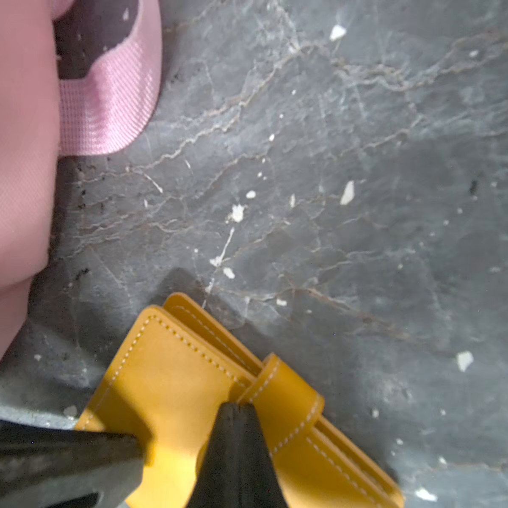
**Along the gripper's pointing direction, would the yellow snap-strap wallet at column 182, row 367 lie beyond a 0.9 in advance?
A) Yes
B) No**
B) No

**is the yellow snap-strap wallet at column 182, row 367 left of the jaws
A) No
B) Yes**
B) Yes

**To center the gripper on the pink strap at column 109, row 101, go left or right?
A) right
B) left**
B) left

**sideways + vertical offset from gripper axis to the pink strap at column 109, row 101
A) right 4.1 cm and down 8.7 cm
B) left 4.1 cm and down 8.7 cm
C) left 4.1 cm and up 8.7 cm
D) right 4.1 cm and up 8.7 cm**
C) left 4.1 cm and up 8.7 cm

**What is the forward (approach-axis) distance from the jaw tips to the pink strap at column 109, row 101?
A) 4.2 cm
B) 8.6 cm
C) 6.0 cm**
A) 4.2 cm

